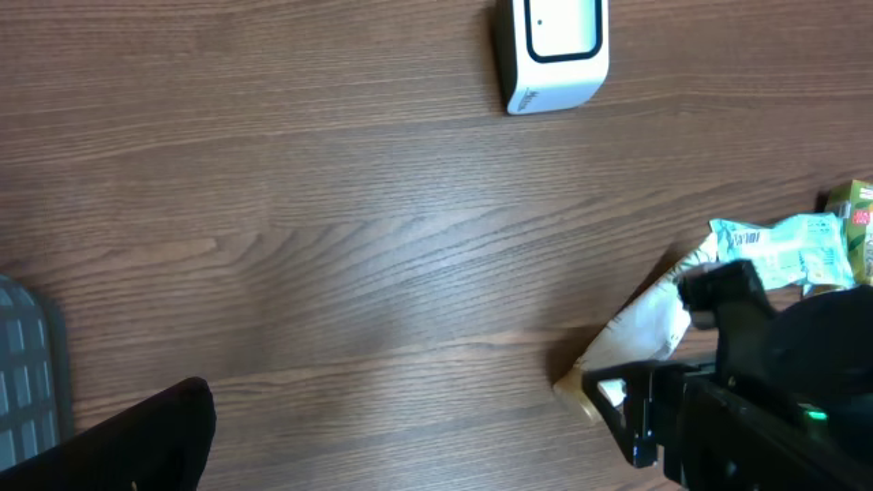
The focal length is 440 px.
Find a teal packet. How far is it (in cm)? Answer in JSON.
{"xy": [795, 250], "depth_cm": 46.1}
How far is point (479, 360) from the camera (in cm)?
41.6
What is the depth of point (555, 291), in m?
0.434
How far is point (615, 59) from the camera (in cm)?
46.7
